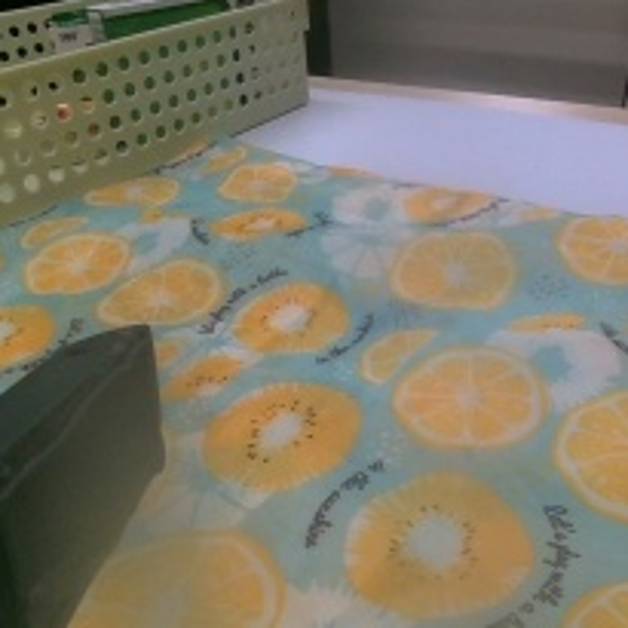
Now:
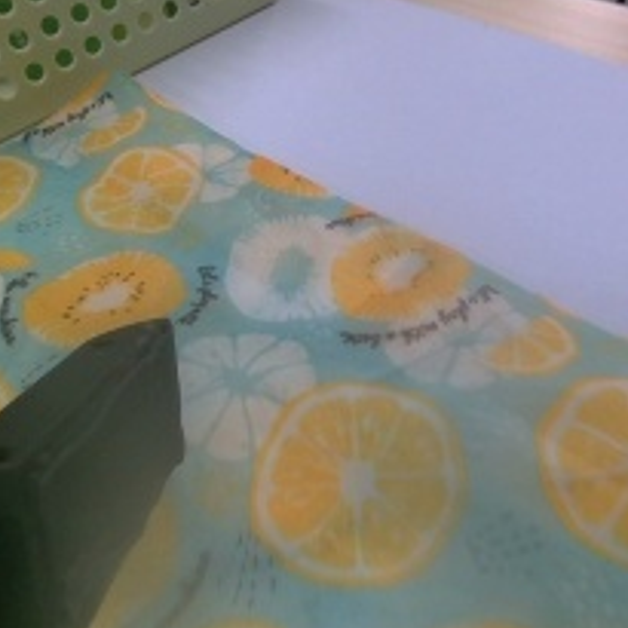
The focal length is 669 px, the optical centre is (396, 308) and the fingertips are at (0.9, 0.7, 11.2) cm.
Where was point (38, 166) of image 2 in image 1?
[177, 180]
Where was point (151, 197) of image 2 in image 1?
[266, 186]
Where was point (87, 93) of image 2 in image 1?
[198, 143]
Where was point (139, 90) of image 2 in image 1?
[235, 140]
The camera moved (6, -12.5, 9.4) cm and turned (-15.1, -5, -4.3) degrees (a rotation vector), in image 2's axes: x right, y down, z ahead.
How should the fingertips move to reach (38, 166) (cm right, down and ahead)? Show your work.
Same point in image 1: (177, 180)
Lens distortion: small
With the camera's turn undone = (177, 180) rotated by (15.1, 5, 4.3) degrees = (241, -27)
Disparity in x = 241 − 38 = 203 px
Pixels from centre = 241 − 396 = -155 px
Depth = (focal length × move right − pixels from centre × move ahead) / disparity = (669 × 6 − (-155) × 9.4) / 203 = (4014 − (-1457)) / 203 = 5471 / 203 = 27.0 cm
Right of the camera = (x − centre x) × depth / focal length = (38 − 396) × 27.0 / 669 = -14.4 cm
Down from the camera = (y − centre y) × depth / focal length = (166 − 308) × 27.0 / 669 = -5.7 cm
Offset = (right, down, depth) − fingertips = (-14.4, -5.7, 27.0) − (0.9, 0.7, 11.2) = (-15.3, -6.4, 15.8) cm
Between the fingers? no
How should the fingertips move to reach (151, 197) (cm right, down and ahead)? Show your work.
Same point in image 1: (266, 186)
Lens distortion: small
With the camera's turn undone = (266, 186) rotated by (15.1, 5, 4.3) degrees = (334, -15)
Disparity in y = -15 − 197 = -212 px
Pixels from centre = -15 − 308 = -323 px
Depth = (focal length × move down − pixels from centre × move ahead) / disparity = (669 × (-12.5) − (-323) × 9.4) / (-212) = (-8362.5 − (-3036.2)) / (-212) = -5326.3 / (-212) = 25.1 cm
Right of the camera = (x − centre x) × depth / focal length = (151 − 396) × 25.1 / 669 = -9.2 cm
Down from the camera = (y − centre y) × depth / focal length = (197 − 308) × 25.1 / 669 = -4.2 cm
Offset = (right, down, depth) − fingertips = (-9.2, -4.2, 25.1) − (0.9, 0.7, 11.2) = (-10.1, -4.9, 13.9) cm
Between the fingers? no
